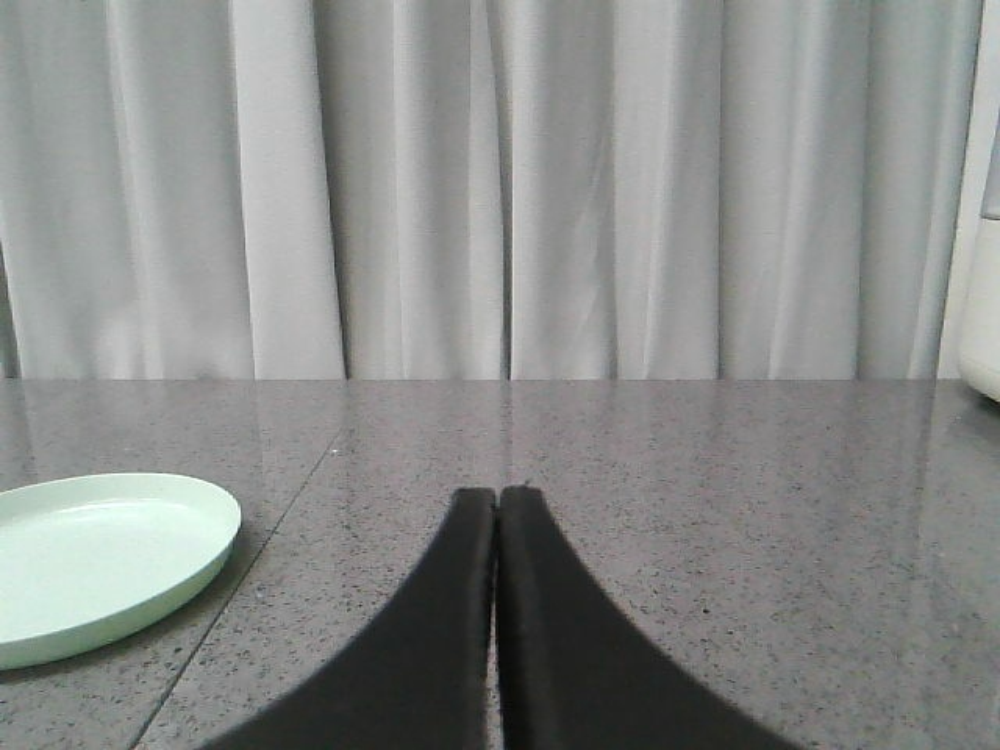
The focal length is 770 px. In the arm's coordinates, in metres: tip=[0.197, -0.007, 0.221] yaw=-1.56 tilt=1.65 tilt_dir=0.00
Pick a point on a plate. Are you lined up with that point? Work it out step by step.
Plate: pixel (102, 563)
Going straight down, the gripper lands: below the image
Gap right in the image ≈ -0.212 m
Gap up in the image ≈ 0.264 m
Image right, in the arm's axes = (cos(yaw), sin(yaw)) = (cos(-1.56), sin(-1.56)) = (0.011, -1.000)
Image up, in the arm's axes = (-sin(yaw), cos(yaw)) = (1.000, 0.011)
Move = gap right × image right + gap up × image up = -0.212 × (0.011, -1.000) + 0.264 × (1.000, 0.011) = (0.262, 0.215) m
Goal = tip + move = (0.197, -0.007) + (0.262, 0.215) = (0.459, 0.208) m
Distance to move = √(0.262² + 0.215²) = 0.339 m
Lined up (within 0.02 m)? 0.339 ≥ 0.02, so no
